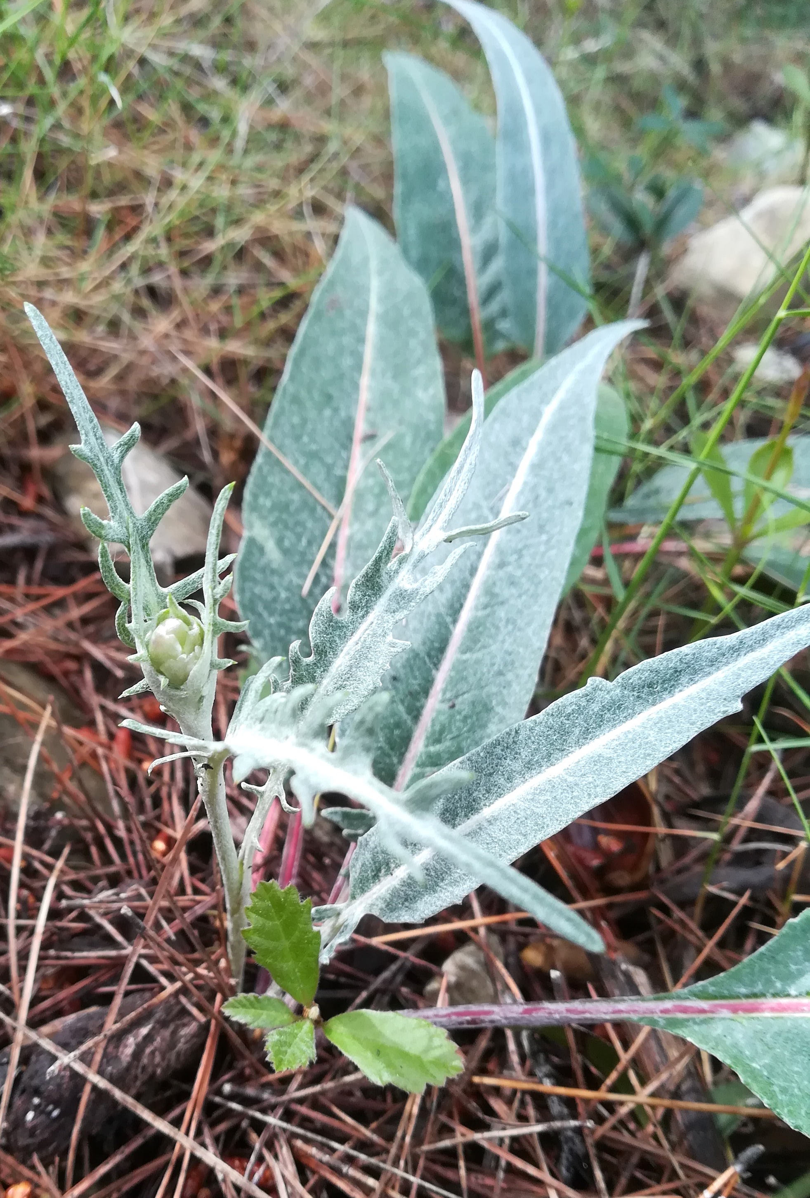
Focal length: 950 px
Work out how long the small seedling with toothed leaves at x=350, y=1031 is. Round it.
It measures roughly 4 centimeters.
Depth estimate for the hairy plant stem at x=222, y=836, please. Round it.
About 15 centimeters from the camera.
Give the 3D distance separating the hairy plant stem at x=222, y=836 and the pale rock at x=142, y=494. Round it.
Close to 13 centimeters.
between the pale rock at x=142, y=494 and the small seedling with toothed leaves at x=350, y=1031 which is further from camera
Probably the pale rock.
